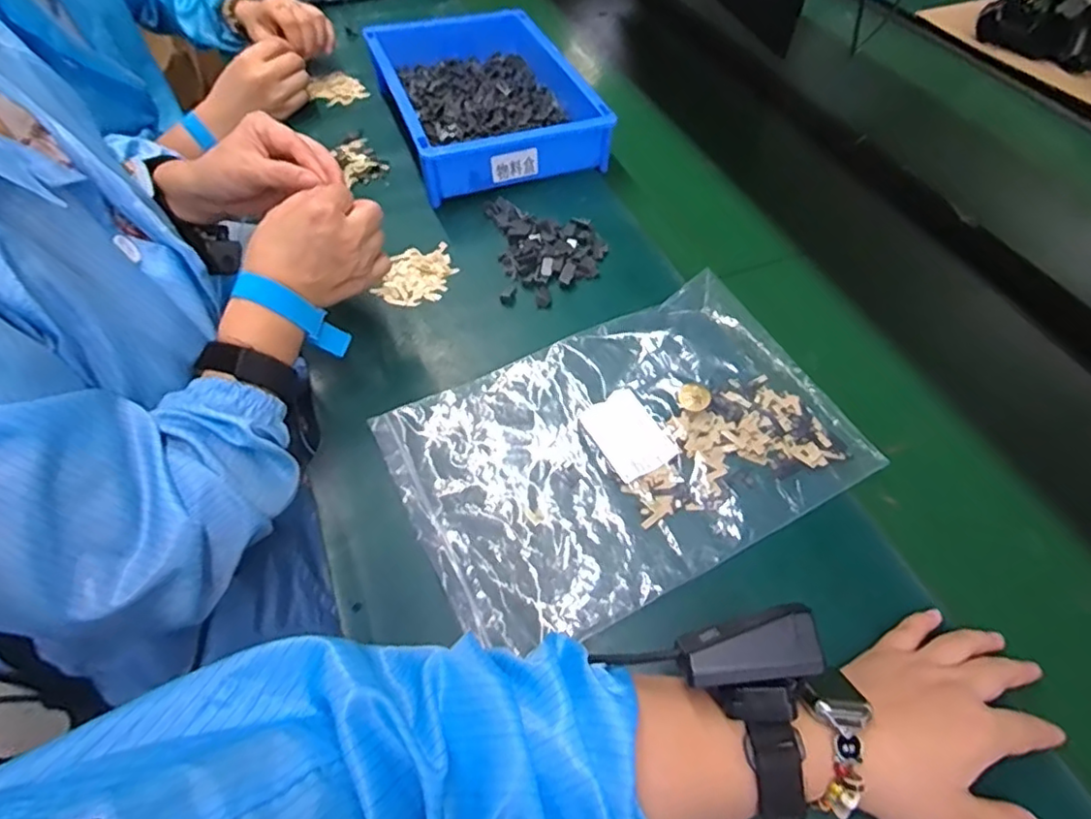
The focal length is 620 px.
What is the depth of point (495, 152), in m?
0.705
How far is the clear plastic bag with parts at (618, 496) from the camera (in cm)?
46.6
